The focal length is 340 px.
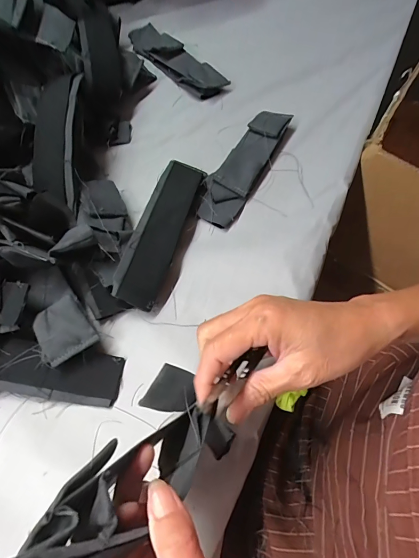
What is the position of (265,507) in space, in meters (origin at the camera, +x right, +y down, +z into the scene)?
(0.050, 0.204, 0.302)

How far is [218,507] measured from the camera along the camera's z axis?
0.870 ft

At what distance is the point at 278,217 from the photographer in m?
0.397

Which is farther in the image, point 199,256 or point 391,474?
point 199,256

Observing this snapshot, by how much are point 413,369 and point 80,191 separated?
14.64 inches

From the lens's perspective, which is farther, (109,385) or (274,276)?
(274,276)

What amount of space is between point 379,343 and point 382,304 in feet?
0.098

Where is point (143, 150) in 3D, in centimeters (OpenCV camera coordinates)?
(-8.4, -16.4, 43.3)

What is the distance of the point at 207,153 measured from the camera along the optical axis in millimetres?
426

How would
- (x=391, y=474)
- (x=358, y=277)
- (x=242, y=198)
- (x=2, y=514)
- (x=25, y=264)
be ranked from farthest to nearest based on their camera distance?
(x=358, y=277) → (x=242, y=198) → (x=25, y=264) → (x=2, y=514) → (x=391, y=474)

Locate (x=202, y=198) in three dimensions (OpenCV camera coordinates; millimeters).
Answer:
(-8, -93, 391)

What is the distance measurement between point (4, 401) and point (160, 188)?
10.13 inches

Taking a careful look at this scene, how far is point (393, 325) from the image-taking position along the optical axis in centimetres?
23.1

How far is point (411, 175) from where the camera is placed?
41.1 cm

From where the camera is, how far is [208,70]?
0.481 m

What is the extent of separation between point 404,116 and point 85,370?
2.402 ft

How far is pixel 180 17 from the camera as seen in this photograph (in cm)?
57.5

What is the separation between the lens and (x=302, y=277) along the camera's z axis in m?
0.359

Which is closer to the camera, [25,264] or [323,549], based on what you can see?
[323,549]

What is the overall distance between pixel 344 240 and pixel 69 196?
433mm

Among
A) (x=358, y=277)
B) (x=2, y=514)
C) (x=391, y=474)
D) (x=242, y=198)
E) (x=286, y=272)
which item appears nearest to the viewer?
(x=391, y=474)

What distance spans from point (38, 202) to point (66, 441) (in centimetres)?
21.3

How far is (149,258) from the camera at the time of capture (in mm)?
337
